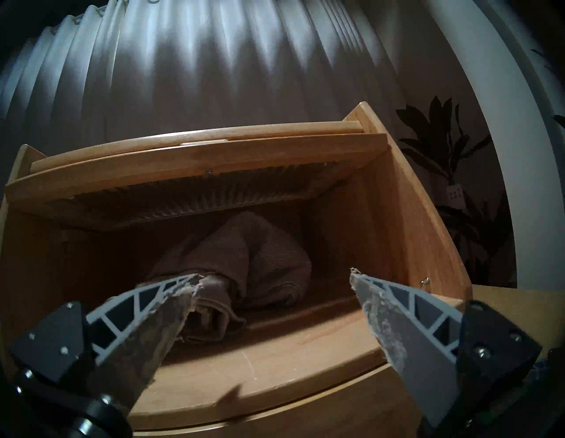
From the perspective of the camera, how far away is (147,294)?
7.7 cm

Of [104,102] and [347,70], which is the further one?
[347,70]

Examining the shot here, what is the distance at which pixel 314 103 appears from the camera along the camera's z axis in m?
1.195

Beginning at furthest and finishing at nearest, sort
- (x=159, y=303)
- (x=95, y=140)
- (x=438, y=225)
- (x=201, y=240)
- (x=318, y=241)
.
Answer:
(x=95, y=140)
(x=318, y=241)
(x=201, y=240)
(x=438, y=225)
(x=159, y=303)

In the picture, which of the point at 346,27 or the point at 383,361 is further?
the point at 346,27

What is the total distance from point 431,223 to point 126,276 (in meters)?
0.442

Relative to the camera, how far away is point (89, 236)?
261 millimetres

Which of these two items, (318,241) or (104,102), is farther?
(104,102)

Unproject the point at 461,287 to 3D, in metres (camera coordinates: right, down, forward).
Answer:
(0.157, 0.060, 0.161)

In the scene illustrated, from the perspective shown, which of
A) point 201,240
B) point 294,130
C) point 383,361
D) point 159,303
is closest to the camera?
point 159,303

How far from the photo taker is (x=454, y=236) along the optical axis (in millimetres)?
1008

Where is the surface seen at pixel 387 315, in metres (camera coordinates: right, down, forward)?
(0.040, 0.037, 0.076)

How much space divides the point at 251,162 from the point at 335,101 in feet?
4.171

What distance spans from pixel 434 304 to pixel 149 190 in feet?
0.765

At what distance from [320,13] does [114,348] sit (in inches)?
80.89

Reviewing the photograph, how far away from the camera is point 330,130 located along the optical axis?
0.775ft

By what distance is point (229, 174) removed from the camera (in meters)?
0.203

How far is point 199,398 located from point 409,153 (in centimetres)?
137.7

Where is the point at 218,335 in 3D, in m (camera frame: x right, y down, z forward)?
(-0.055, 0.106, 0.185)

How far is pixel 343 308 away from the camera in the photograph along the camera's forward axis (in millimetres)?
212

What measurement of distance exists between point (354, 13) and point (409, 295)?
2270mm

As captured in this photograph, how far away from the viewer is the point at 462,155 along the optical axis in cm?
99.8

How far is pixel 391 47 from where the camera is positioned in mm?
1422
